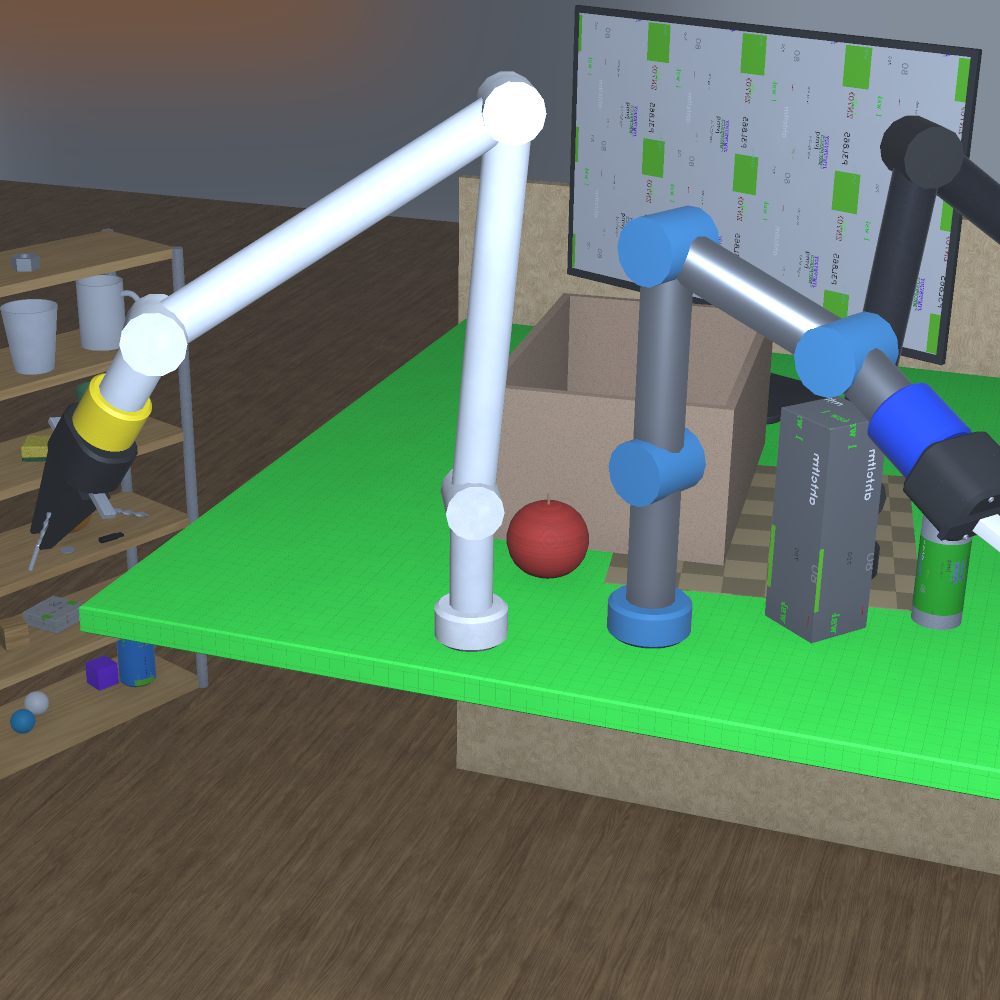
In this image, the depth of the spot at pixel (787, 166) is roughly 6.9ft.
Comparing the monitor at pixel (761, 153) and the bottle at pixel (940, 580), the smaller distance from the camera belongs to the bottle.
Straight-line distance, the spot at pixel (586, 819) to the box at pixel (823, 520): 4.3ft.
